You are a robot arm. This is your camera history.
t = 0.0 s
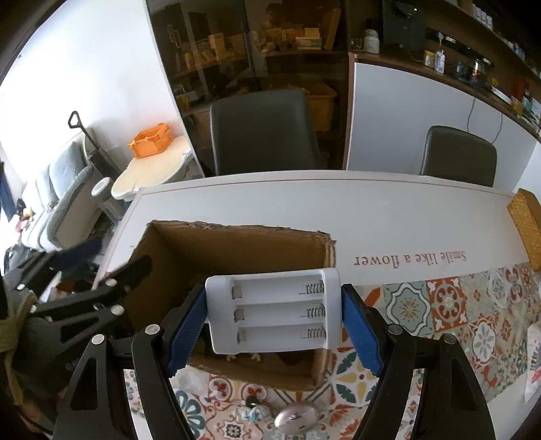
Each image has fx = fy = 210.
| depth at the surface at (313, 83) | 82 centimetres. |
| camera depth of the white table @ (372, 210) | 41 centimetres. |
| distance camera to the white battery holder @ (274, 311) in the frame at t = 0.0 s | 11 centimetres. |
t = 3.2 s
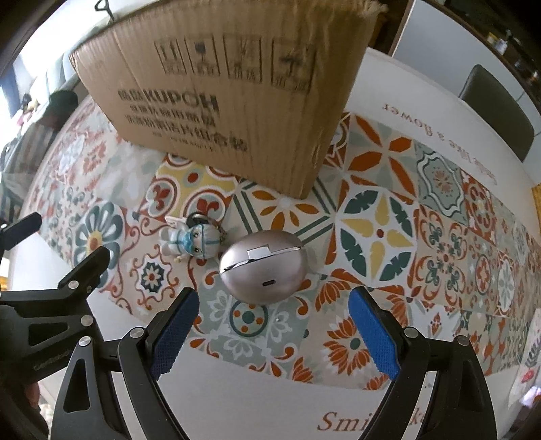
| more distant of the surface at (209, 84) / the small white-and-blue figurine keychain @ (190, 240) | The small white-and-blue figurine keychain @ (190, 240). |
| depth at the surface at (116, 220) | 17 centimetres. |
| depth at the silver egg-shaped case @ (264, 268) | 13 centimetres. |
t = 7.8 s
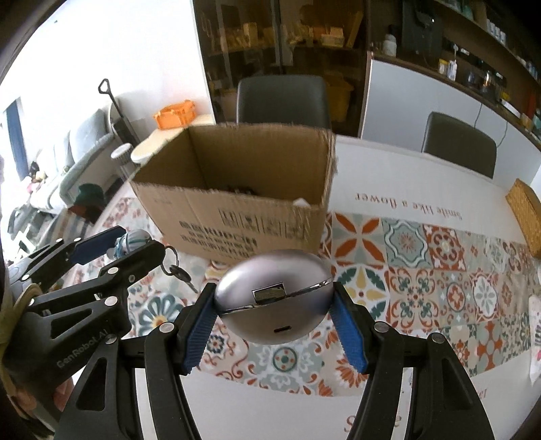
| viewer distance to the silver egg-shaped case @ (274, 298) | 9 centimetres. |
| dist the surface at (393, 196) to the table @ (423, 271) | 17 centimetres. |
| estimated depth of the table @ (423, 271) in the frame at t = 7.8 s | 27 centimetres. |
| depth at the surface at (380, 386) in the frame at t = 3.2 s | 13 centimetres. |
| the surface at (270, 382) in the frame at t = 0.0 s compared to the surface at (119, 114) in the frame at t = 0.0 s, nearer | The surface at (270, 382) in the frame at t = 0.0 s. |
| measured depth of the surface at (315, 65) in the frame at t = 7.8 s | 82 centimetres. |
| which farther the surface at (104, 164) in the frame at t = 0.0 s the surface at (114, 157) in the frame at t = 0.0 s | The surface at (114, 157) in the frame at t = 0.0 s. |
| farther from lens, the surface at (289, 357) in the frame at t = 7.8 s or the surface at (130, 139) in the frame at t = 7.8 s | The surface at (130, 139) in the frame at t = 7.8 s. |
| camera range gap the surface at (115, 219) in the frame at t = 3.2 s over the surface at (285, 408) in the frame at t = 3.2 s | 4 centimetres. |
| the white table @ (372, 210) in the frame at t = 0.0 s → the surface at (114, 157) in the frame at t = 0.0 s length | 211 centimetres. |
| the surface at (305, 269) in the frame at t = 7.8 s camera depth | 9 centimetres. |
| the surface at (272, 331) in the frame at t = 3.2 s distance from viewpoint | 15 centimetres. |
